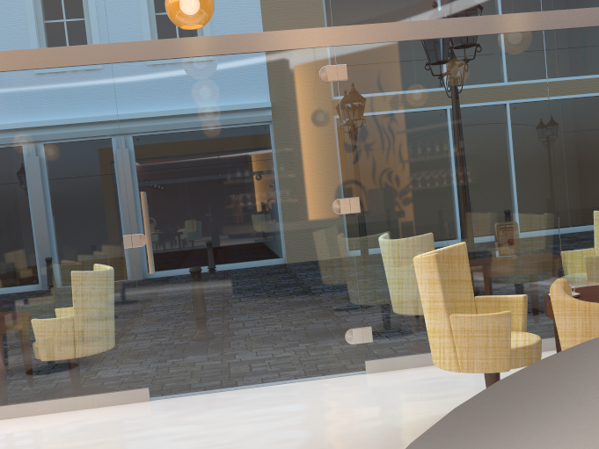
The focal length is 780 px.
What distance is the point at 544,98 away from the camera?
6043 mm

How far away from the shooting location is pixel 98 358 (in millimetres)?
5767

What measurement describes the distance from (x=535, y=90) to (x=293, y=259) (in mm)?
2287

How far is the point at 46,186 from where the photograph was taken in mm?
5707

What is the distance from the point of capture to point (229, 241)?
19.2ft

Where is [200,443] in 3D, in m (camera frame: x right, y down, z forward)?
(-0.59, 1.30, 4.61)

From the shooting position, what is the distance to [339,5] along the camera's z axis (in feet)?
19.3

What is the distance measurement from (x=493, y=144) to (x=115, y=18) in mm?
2970

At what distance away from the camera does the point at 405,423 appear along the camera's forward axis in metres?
4.58

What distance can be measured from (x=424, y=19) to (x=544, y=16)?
950mm

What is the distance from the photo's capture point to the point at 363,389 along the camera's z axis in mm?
5475

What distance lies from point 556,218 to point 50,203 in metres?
3.84

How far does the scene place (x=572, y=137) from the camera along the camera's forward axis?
6073 mm

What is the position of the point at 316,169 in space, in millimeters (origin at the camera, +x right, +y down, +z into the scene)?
(127, -416, 5890)

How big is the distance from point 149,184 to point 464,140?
2.41 m

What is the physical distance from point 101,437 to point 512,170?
357 cm

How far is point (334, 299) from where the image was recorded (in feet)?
19.4

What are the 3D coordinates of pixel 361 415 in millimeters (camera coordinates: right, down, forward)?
(391, 1196, 4843)
